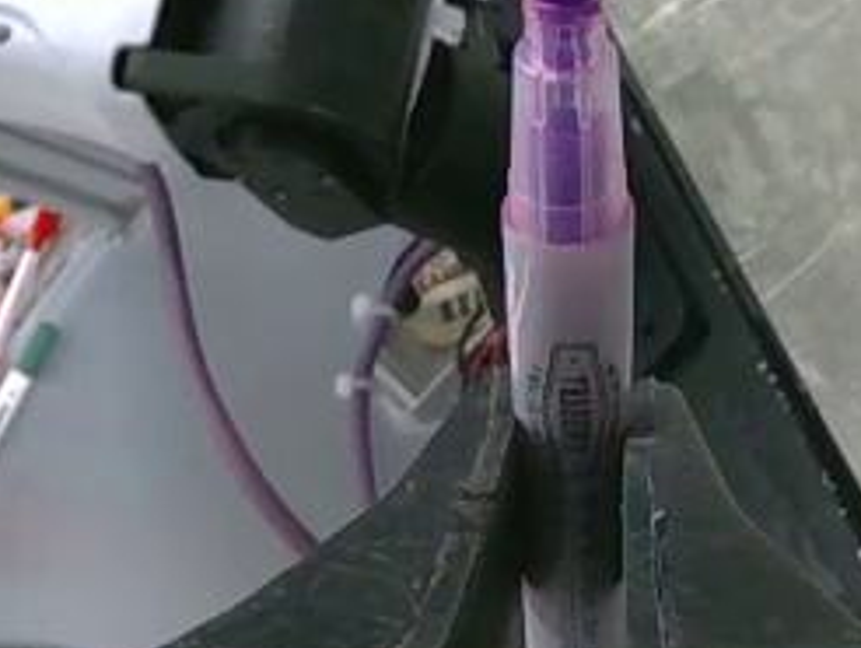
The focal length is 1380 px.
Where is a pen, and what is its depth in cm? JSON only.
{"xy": [572, 218], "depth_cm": 10.9}
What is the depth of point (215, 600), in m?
0.555
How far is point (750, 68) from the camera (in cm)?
43.6
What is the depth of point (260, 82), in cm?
36.6
